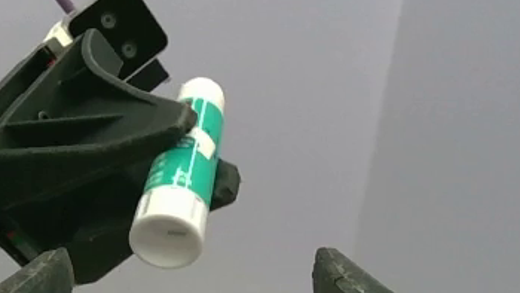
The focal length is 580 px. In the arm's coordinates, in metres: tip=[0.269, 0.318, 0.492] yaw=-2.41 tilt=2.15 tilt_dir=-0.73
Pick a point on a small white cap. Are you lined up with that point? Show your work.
Small white cap: at (168, 231)
Where the gripper would land if it went straight down: (191, 263)
Offset right in the picture ≈ -0.007 m
Offset up in the picture ≈ 0.002 m
Picture right, in the arm's axes = (cos(yaw), sin(yaw)) = (cos(-2.41), sin(-2.41)) = (-0.744, -0.668)
Picture up, in the arm's axes = (-sin(yaw), cos(yaw)) = (0.668, -0.744)
Move = offset right × picture right + offset up × picture up = -0.007 × (-0.744, -0.668) + 0.002 × (0.668, -0.744) = (0.007, 0.003) m
New position = tip + move = (0.269, 0.318) + (0.007, 0.003) = (0.276, 0.321) m
Distance to move = √(0.007² + 0.003²) = 0.008 m
Lined up (within 0.02 m)? 0.008 < 0.02, so yes
